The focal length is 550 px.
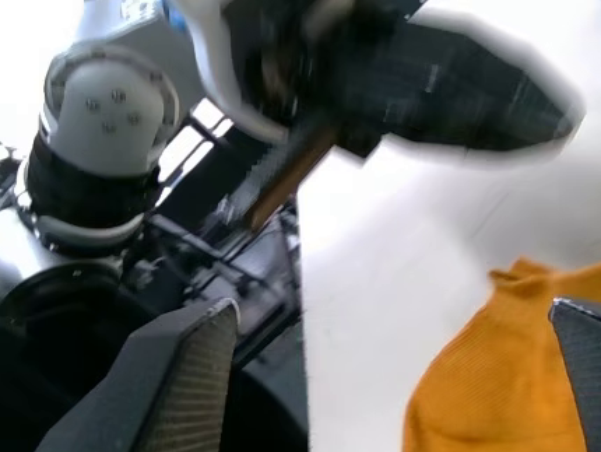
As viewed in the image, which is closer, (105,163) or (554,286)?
(554,286)

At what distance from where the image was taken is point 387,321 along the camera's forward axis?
0.264m

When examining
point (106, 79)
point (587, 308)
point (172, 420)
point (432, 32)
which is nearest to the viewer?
point (172, 420)

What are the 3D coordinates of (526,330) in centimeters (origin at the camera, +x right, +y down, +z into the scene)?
(7.6, 3.5, 17.6)

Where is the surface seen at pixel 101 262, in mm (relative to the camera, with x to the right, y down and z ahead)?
(-115, 22, 328)

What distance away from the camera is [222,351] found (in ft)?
0.316

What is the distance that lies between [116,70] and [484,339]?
185 mm

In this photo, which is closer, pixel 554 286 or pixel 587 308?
pixel 587 308

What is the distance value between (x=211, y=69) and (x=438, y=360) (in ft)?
0.413

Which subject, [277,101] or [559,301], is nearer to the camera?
[559,301]

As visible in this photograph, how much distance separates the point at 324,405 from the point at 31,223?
0.187m

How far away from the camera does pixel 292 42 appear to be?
167 mm

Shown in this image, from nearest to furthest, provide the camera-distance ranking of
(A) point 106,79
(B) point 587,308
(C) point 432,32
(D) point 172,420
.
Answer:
(D) point 172,420 < (B) point 587,308 < (C) point 432,32 < (A) point 106,79

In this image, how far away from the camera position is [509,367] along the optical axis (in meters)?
0.172

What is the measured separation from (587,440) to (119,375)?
0.074 m

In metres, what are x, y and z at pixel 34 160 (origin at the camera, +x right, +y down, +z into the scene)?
(-0.131, -0.032, 0.284)

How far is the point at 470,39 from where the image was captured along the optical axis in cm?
14.4

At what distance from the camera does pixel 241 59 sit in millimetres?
167

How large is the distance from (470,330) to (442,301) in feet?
0.164

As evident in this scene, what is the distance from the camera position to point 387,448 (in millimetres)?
206

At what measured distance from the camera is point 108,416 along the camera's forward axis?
0.064m

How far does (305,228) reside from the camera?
0.417 meters
